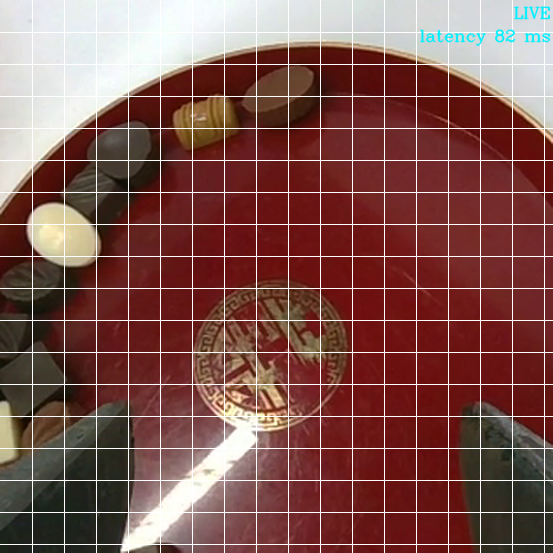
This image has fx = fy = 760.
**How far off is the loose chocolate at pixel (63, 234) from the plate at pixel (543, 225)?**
about 0.220 meters

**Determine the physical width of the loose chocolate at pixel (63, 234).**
about 0.027 meters

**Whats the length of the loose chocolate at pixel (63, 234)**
about 0.040 meters

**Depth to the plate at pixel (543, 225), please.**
about 0.324 meters

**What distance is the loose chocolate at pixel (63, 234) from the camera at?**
about 0.358 meters

